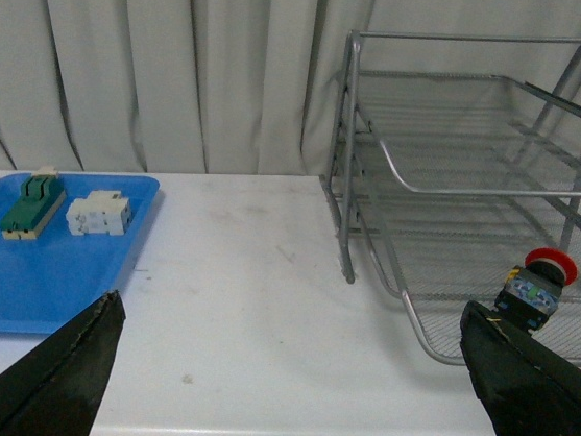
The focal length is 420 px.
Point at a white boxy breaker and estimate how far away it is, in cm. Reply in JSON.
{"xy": [99, 215], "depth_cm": 56.8}
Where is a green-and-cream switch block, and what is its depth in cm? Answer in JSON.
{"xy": [31, 211], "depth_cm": 57.8}
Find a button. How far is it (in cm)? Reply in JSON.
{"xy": [536, 293], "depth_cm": 31.2}
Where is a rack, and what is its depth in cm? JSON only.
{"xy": [482, 245], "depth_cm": 57.0}
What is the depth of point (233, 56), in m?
0.629
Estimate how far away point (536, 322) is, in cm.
31.3
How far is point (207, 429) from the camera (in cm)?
34.4
